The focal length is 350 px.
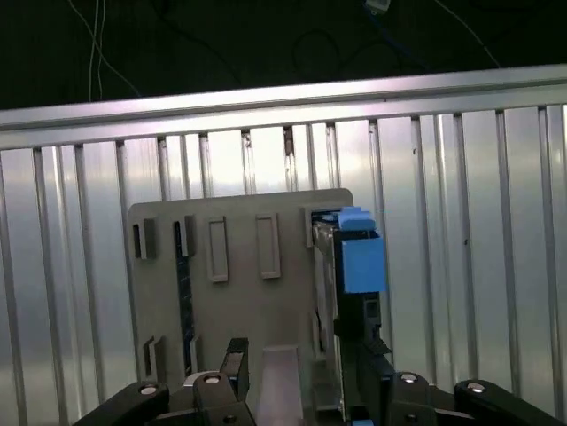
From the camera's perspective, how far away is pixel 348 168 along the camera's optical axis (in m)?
0.330

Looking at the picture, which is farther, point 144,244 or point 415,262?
point 415,262

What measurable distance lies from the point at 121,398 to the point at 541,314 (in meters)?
0.375

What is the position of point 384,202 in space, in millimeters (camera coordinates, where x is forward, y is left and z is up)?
(330, -96, 13)

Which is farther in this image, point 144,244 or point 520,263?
point 520,263

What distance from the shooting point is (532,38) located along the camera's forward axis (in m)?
1.124

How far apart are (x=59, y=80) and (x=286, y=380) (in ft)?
4.305

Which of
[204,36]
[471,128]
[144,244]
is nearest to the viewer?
[144,244]

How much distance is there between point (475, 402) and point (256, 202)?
24.5 cm

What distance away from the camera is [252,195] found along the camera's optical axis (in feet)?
1.064

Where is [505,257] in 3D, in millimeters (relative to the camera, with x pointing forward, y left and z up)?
(332, -213, -39)

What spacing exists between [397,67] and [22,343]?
3.880 feet

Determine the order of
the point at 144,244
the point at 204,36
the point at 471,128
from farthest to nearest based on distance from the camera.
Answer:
the point at 204,36 → the point at 471,128 → the point at 144,244

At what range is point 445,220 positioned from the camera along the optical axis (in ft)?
1.090

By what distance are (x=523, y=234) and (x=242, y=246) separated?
0.265 metres

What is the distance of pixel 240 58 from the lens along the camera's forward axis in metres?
1.147

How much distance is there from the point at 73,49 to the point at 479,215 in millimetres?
1338

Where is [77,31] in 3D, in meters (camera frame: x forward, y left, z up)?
(1.161, 0.680, 0.618)

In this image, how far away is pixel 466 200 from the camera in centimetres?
33.1

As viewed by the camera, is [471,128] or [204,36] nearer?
[471,128]

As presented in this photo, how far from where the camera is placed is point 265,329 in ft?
1.068

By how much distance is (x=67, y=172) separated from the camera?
33.3 cm

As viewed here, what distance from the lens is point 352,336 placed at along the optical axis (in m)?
0.176
